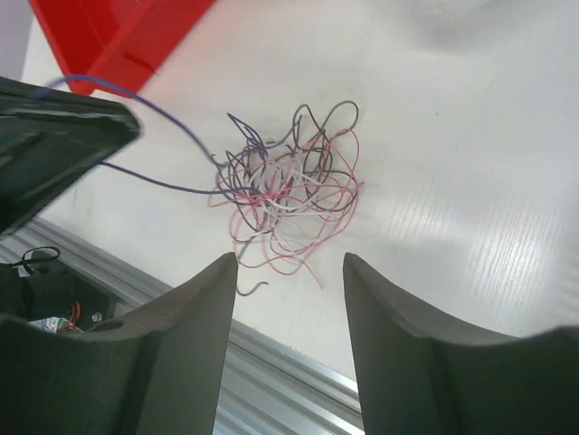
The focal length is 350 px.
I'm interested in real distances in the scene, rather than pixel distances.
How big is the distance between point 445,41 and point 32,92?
329 mm

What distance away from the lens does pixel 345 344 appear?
0.349m

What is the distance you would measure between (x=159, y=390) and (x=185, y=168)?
1.315 ft

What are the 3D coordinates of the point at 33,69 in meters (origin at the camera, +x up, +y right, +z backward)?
(0.255, -0.441, -0.594)

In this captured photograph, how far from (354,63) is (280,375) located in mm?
335

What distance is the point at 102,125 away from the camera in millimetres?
142

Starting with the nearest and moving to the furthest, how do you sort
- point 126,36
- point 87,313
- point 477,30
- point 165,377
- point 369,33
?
point 165,377, point 477,30, point 369,33, point 126,36, point 87,313

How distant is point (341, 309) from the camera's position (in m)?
0.352

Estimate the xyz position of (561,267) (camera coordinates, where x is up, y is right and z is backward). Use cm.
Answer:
(-4.0, 21.8, -28.1)

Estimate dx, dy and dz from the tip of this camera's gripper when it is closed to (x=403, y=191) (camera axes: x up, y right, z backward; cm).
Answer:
(4.3, 10.7, -18.2)

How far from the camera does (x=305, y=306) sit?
1.203ft

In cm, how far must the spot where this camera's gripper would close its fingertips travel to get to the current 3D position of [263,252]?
24.2

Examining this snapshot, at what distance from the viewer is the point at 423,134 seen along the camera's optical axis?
0.326 metres

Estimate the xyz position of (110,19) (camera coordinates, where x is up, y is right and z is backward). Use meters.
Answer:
(0.286, -0.260, -0.500)

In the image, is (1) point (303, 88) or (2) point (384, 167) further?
(1) point (303, 88)

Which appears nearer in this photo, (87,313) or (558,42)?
(558,42)

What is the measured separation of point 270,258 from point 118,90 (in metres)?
0.292

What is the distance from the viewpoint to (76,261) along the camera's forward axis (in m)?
0.519

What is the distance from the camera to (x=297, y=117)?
1.240 feet

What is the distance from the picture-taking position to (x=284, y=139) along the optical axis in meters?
0.383

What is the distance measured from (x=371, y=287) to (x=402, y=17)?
13.02 inches

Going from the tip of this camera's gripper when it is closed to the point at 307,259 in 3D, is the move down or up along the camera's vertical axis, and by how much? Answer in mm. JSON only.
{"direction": "down", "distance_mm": 25}

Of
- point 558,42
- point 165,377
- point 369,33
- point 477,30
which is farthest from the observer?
point 369,33

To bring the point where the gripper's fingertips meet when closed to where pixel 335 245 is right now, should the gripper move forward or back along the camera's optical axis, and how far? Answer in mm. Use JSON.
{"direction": "forward", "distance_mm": 207}

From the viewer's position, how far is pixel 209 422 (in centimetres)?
10.1

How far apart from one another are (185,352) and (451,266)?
0.947 ft

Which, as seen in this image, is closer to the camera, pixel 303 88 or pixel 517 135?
pixel 517 135
